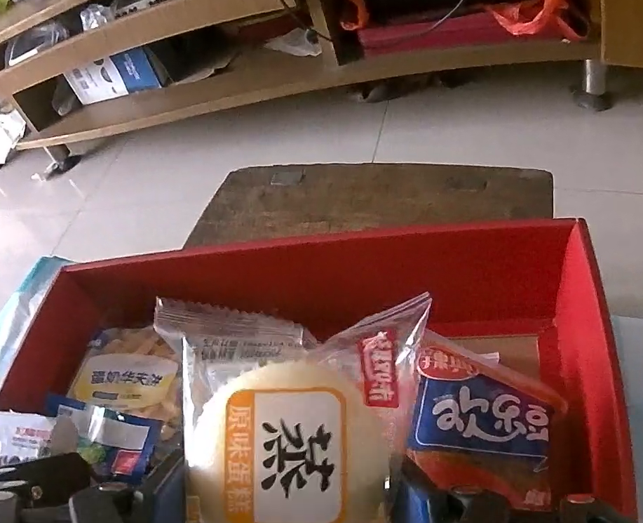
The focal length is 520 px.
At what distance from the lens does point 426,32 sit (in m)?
0.703

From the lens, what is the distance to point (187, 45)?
94.3 centimetres

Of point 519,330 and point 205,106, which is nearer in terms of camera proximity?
point 519,330

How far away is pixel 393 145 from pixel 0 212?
0.969 m

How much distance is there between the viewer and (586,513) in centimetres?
7.3

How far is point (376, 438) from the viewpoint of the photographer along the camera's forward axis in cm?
11.7

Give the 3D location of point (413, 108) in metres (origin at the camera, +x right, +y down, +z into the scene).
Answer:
(0.158, -0.266, 0.868)

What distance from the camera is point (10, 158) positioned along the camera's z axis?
4.361 ft

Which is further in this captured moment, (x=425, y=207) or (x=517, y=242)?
(x=425, y=207)

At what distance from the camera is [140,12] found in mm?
722

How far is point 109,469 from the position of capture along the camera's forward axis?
208mm

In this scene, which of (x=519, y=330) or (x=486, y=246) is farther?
(x=519, y=330)

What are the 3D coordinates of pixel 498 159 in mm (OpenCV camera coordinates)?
(261, -156, 739)

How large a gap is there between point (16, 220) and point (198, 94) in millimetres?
563

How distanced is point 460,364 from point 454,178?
21.0cm

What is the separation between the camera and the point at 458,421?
0.180m

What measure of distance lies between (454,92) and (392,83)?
109 mm
